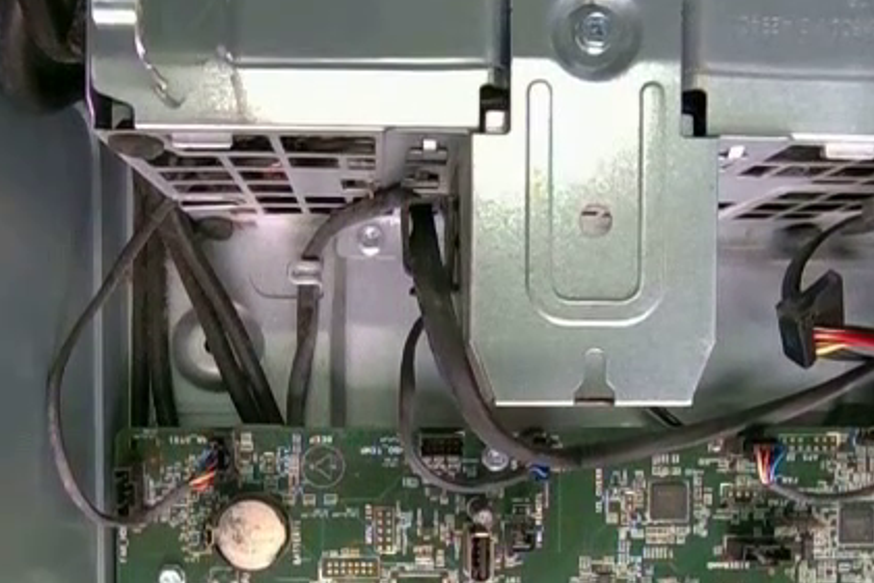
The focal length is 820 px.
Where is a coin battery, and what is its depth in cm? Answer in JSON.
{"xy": [250, 532], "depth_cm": 23.4}
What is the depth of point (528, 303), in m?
0.16
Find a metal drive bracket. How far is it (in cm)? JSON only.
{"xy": [590, 189], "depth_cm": 15.8}
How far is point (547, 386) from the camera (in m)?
0.16
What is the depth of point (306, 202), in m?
0.23
